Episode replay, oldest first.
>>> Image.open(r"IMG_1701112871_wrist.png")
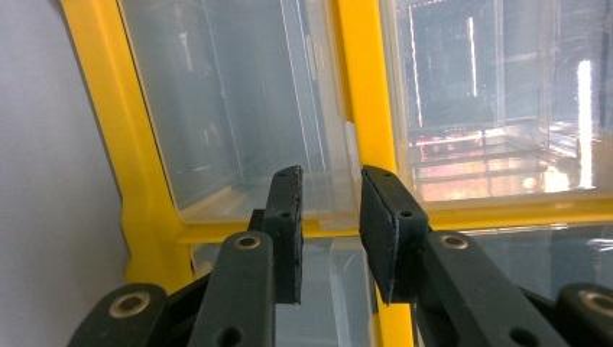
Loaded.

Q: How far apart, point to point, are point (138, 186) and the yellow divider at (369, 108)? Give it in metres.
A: As the crow flies, point (138, 186) to the yellow divider at (369, 108) is 0.095 m.
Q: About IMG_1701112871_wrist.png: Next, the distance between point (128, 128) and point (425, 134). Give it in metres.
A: From point (128, 128) to point (425, 134) it is 0.109 m.
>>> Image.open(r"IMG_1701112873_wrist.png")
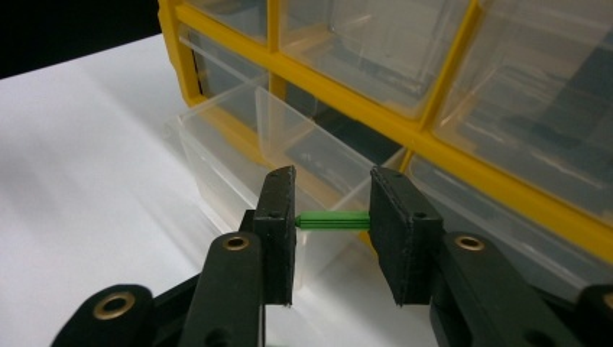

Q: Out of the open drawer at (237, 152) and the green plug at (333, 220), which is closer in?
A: In the comparison between the open drawer at (237, 152) and the green plug at (333, 220), the closer to the camera is the green plug.
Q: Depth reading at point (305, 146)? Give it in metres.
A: The z-distance from the camera to point (305, 146) is 0.227 m.
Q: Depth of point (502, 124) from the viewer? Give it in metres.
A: The camera's distance to point (502, 124) comes out to 0.148 m.
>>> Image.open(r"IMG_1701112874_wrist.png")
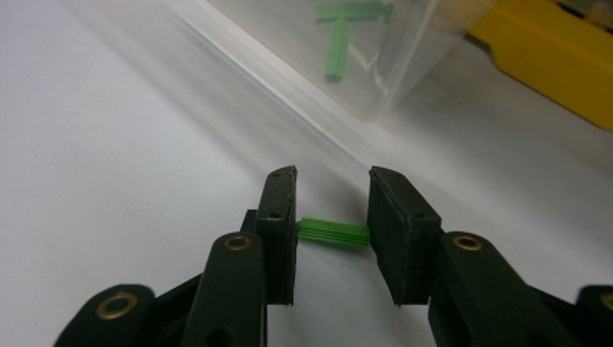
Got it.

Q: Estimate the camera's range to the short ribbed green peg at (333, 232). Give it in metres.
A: The short ribbed green peg at (333, 232) has a depth from the camera of 0.093 m.
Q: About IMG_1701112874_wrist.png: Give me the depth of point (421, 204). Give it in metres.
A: The camera depth at point (421, 204) is 0.075 m.
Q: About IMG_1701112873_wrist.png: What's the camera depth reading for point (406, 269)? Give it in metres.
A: From the lens, point (406, 269) is about 0.074 m away.
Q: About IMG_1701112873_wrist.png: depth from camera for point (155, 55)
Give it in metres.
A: The camera depth at point (155, 55) is 0.449 m.
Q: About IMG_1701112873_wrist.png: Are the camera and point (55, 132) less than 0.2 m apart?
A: Nope
